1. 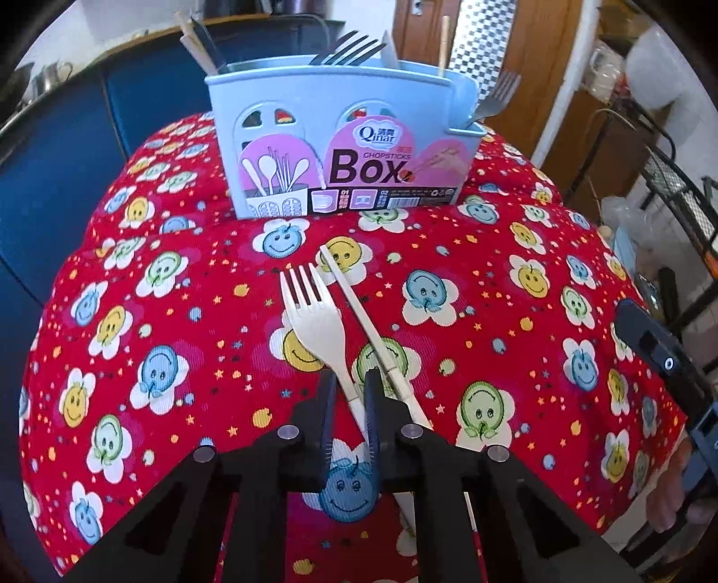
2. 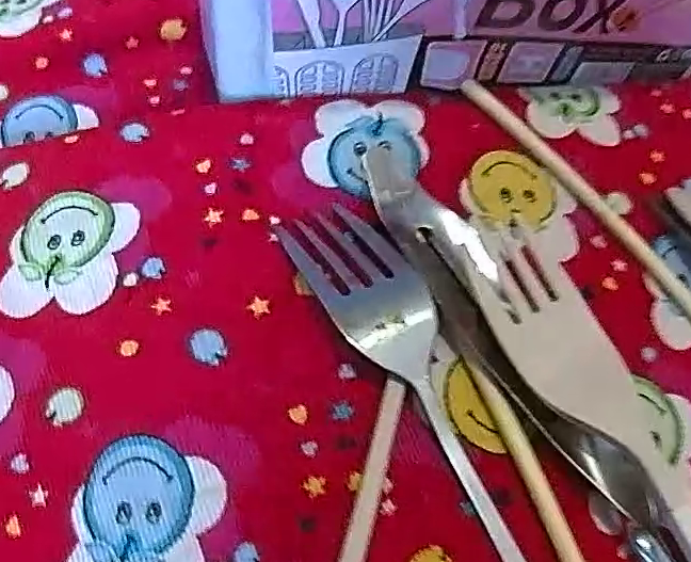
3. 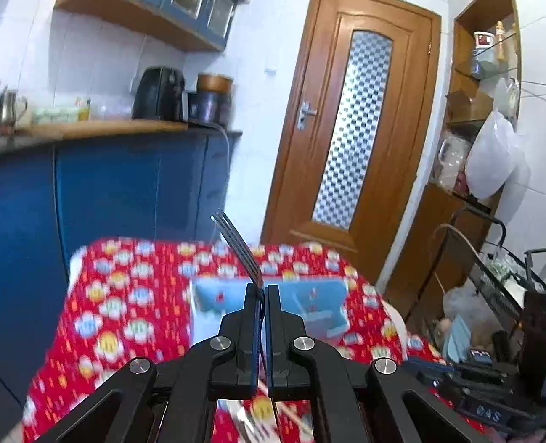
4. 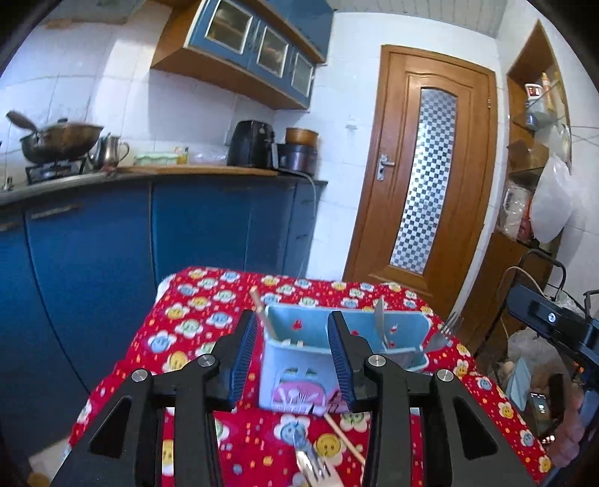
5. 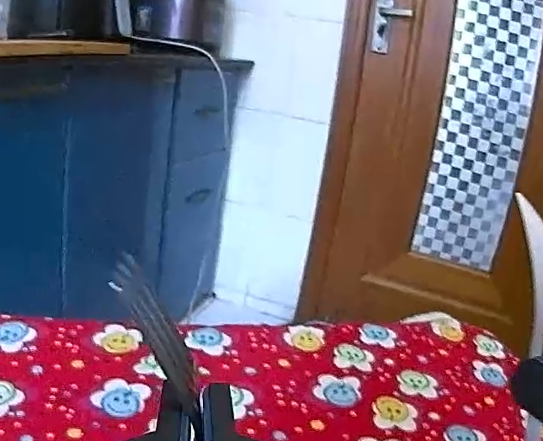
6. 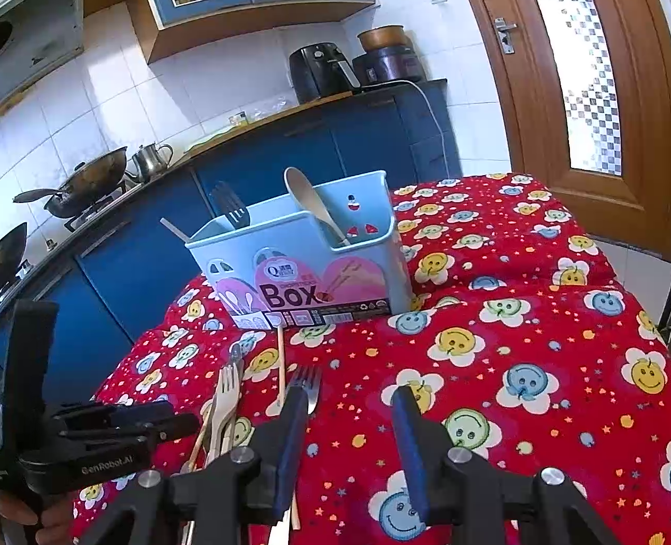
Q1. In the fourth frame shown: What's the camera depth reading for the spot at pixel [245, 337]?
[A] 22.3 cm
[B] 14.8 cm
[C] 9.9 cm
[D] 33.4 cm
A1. [C]

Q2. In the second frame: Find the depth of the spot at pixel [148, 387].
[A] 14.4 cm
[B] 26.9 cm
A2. [A]

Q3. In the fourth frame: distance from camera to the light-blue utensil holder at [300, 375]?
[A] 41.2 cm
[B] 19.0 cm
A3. [B]

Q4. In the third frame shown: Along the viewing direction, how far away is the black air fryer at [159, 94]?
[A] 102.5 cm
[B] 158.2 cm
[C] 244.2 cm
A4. [A]

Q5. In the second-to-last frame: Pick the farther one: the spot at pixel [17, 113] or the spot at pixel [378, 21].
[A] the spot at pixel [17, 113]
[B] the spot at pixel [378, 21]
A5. [B]

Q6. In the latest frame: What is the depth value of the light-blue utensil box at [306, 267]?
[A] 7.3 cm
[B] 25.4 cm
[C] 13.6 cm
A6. [B]

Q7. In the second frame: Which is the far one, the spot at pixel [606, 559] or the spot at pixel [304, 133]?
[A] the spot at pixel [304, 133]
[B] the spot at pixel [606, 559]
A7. [A]

